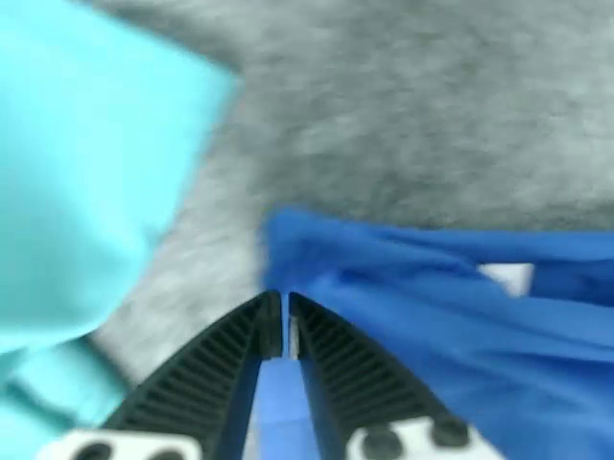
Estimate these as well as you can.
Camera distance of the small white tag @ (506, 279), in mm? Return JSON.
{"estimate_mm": 137}

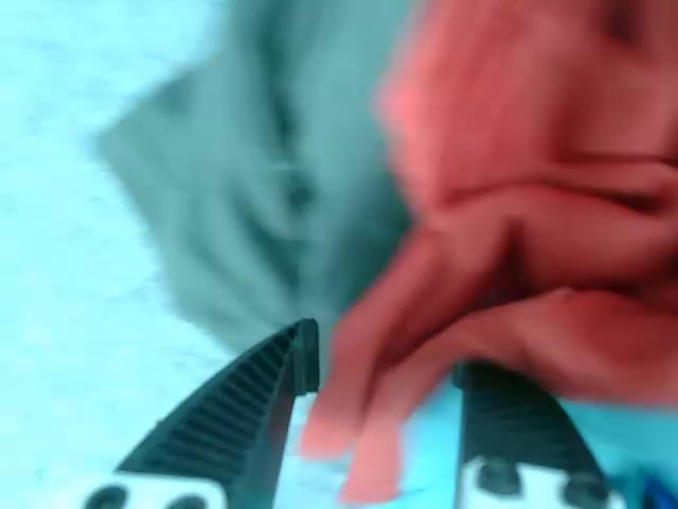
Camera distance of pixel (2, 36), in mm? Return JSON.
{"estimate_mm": 181}

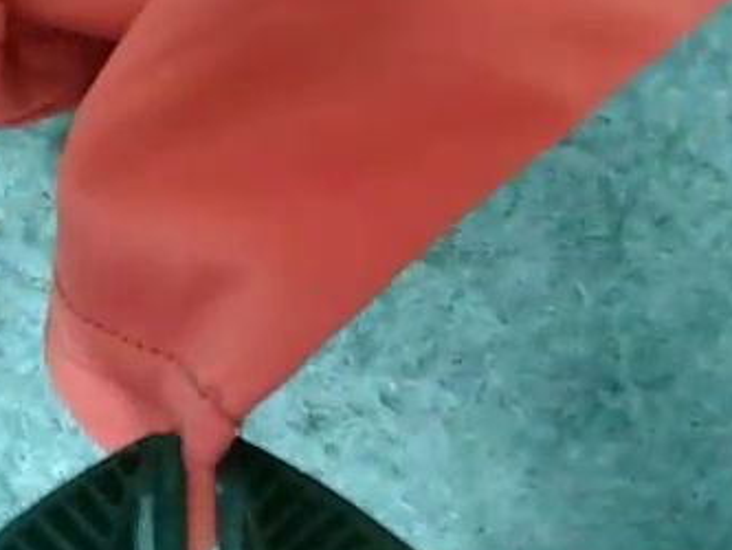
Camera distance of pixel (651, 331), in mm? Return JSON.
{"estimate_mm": 201}

